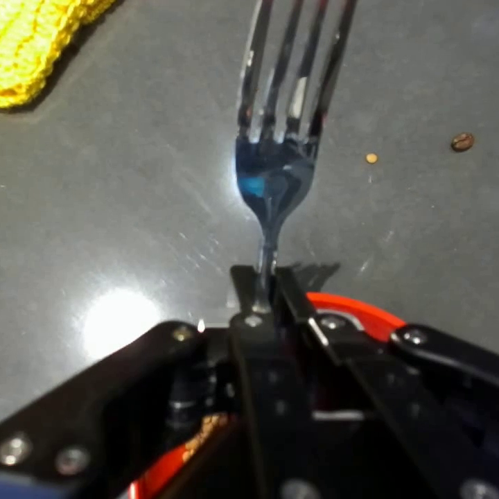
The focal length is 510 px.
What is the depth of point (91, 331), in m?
0.26
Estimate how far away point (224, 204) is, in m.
0.28
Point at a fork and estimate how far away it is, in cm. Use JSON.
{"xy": [274, 158], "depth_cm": 14.8}
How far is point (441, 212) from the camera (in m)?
0.27
